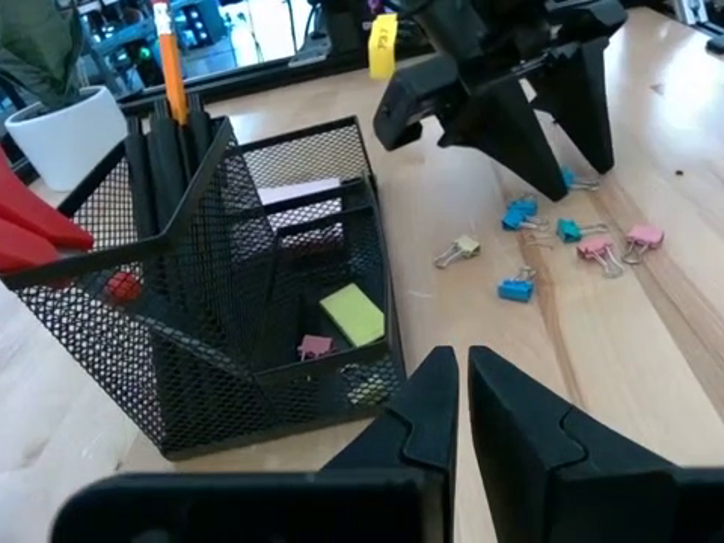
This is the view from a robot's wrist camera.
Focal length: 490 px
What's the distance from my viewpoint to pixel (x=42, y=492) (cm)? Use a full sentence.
Pixel (x=42, y=492) is at a depth of 21.3 cm.
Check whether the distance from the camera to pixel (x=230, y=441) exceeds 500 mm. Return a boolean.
false
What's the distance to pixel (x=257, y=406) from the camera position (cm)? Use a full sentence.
From where the picture was taken, pixel (x=257, y=406) is about 19.3 cm away.
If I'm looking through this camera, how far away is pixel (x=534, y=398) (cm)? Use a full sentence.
Pixel (x=534, y=398) is at a depth of 7.5 cm.
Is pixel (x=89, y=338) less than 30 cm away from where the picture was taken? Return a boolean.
true
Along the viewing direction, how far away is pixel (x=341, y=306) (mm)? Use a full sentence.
The range from the camera to pixel (x=341, y=306) is 243 mm.
